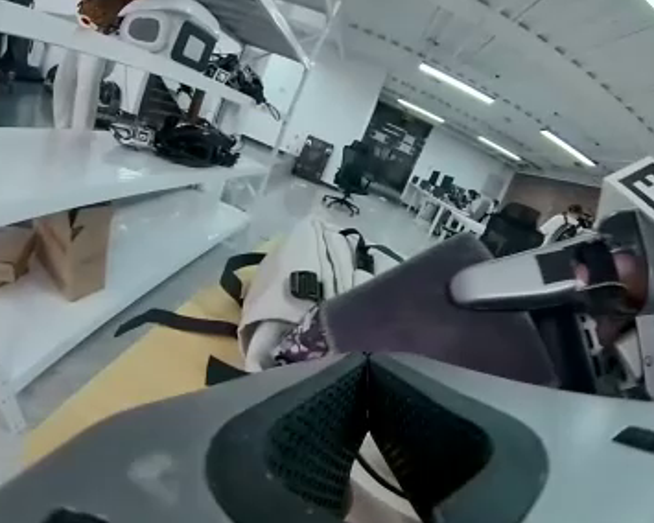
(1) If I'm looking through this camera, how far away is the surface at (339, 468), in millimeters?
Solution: 90 millimeters
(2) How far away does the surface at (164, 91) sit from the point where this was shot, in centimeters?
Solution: 366.0 centimeters
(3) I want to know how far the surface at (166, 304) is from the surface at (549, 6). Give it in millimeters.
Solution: 3536 millimeters
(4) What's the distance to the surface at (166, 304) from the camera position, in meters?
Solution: 1.287 meters
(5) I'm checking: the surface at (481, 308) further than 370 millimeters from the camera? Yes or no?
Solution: no
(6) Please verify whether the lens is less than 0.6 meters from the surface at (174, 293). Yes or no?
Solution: no
